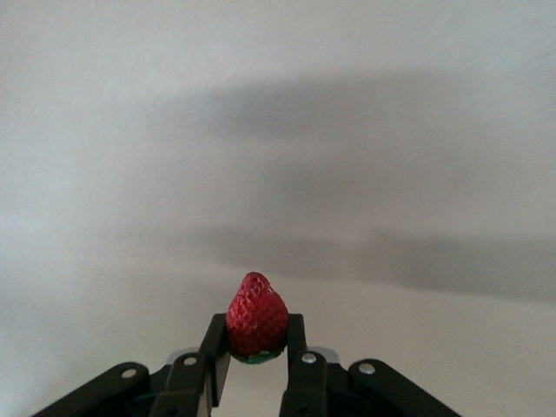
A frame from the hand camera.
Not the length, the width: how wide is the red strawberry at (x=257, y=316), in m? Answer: ~0.027m.
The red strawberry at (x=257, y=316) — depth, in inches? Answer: ~5.5in.
